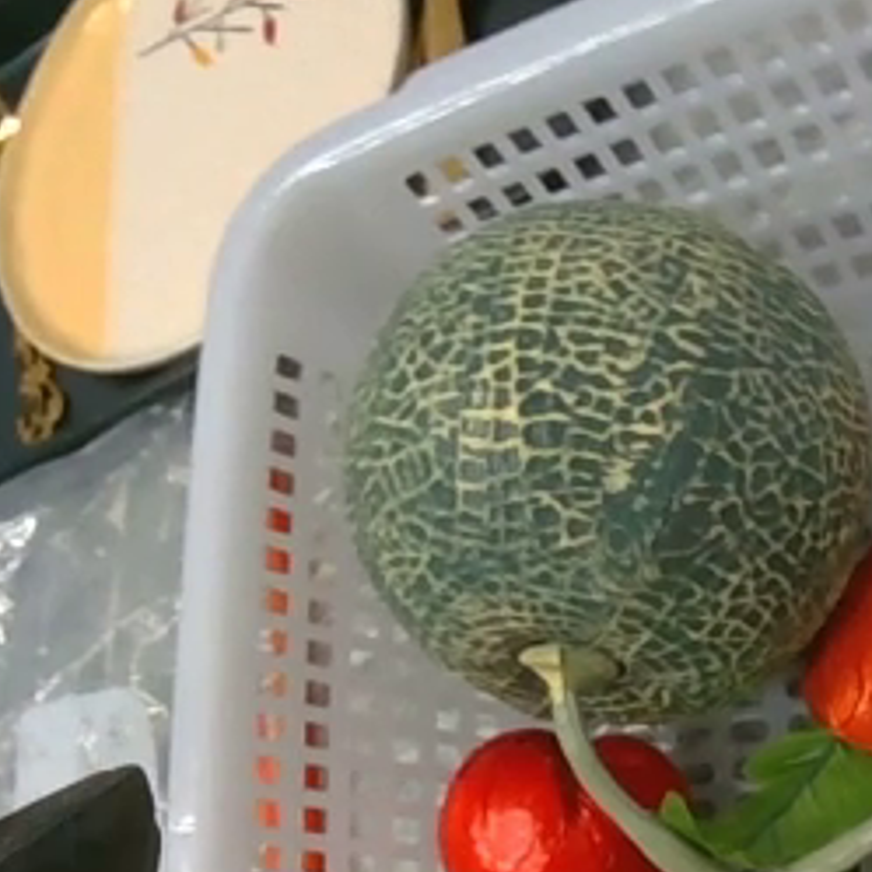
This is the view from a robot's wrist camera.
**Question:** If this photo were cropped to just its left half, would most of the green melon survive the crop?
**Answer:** No

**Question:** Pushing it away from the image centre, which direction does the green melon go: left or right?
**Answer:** Right

